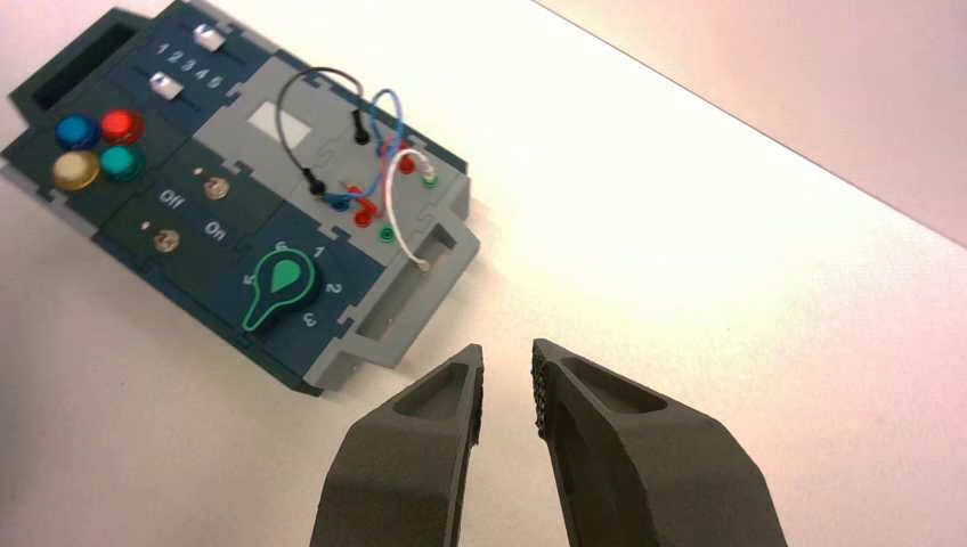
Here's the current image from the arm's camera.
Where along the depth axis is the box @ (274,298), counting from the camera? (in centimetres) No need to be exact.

approximately 33 cm

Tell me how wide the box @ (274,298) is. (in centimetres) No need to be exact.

approximately 22 cm

